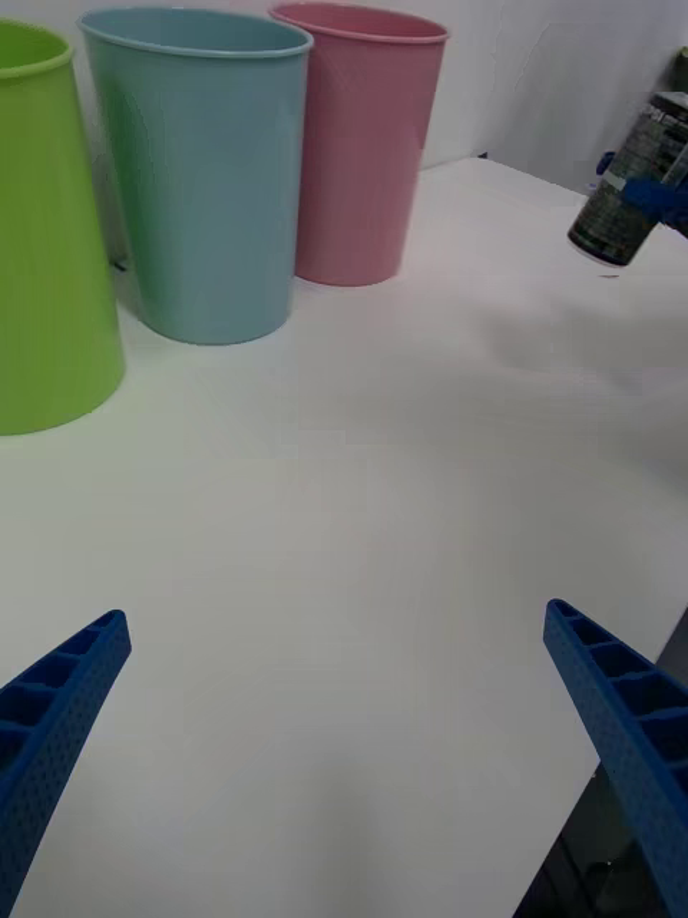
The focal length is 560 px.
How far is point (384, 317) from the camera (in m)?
0.564
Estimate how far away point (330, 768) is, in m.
0.278
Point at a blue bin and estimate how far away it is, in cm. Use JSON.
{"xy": [204, 138], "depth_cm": 36.3}
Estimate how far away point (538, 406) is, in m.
0.494
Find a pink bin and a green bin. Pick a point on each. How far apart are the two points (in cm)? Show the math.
Pink bin: pixel (369, 101), depth ≈ 46.4 cm
Green bin: pixel (58, 320), depth ≈ 34.9 cm
Difference in the image plane ≈ 29.1 cm
Depth difference = 46.4 − 34.9 = 11.5 cm
Total distance = √(difference in the image plane² + depth difference²) = √(29.1² + 11.5²) = 31.3 cm
